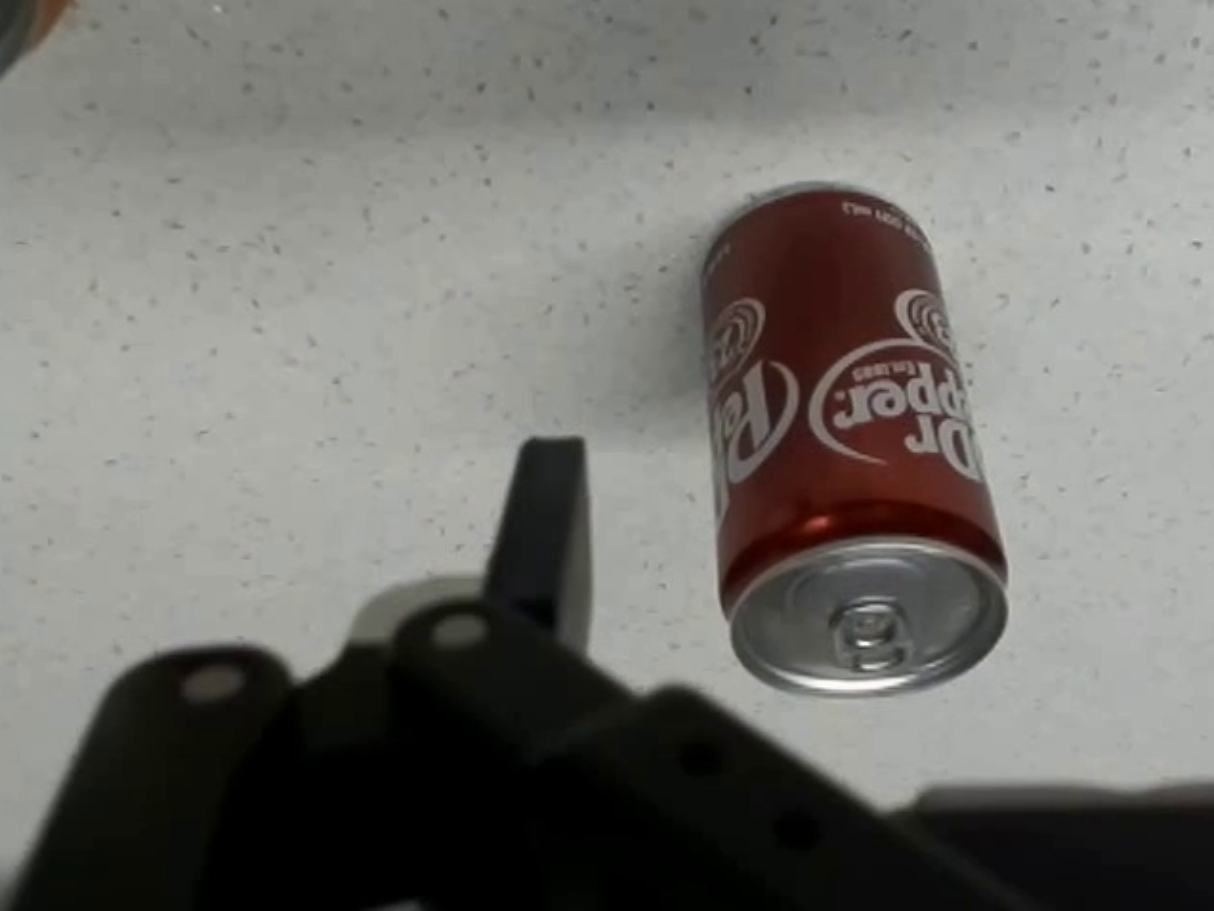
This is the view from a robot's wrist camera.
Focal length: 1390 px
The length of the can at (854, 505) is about 11 cm.
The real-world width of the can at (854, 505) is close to 5 cm.
